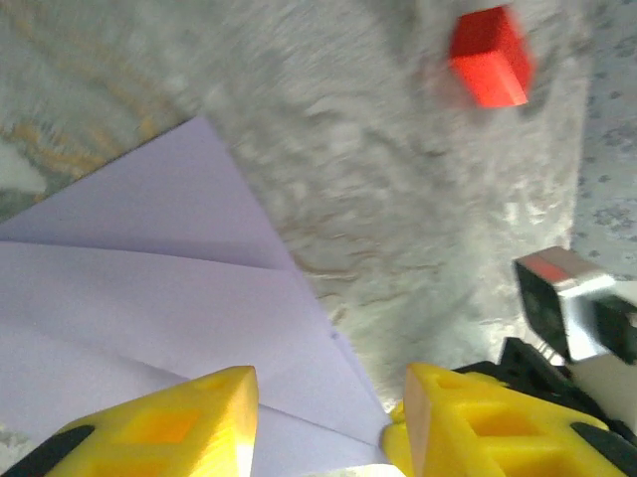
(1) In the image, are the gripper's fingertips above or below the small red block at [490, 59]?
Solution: The gripper's fingertips appear below the small red block at [490, 59] in the image.
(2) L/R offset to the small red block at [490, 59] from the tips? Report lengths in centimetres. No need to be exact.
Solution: 9 cm to the right or so.
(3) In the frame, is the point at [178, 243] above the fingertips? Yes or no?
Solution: Yes.
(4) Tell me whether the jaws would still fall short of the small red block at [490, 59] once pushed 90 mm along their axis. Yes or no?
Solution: yes
